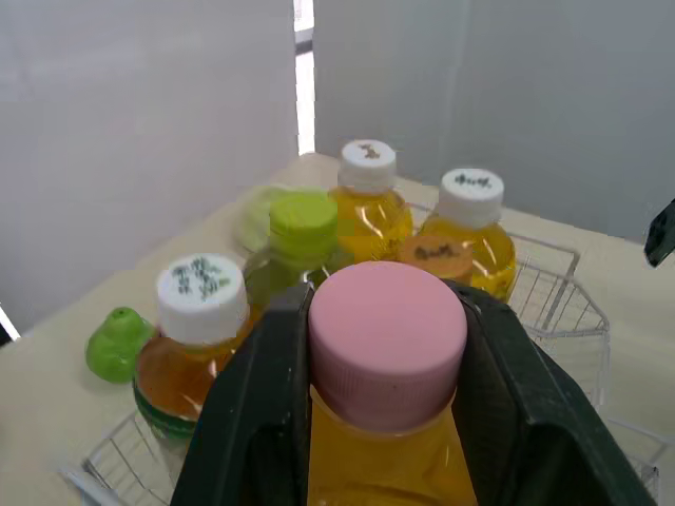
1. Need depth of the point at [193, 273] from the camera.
The point at [193, 273] sits about 15.3 cm away.
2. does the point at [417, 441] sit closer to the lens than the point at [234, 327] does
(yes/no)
yes
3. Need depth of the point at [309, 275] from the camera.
That's 18.9 cm.
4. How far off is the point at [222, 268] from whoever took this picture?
About 15.6 cm from the camera.
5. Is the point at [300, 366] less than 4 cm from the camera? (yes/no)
no
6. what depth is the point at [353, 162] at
Depth: 22.1 cm.
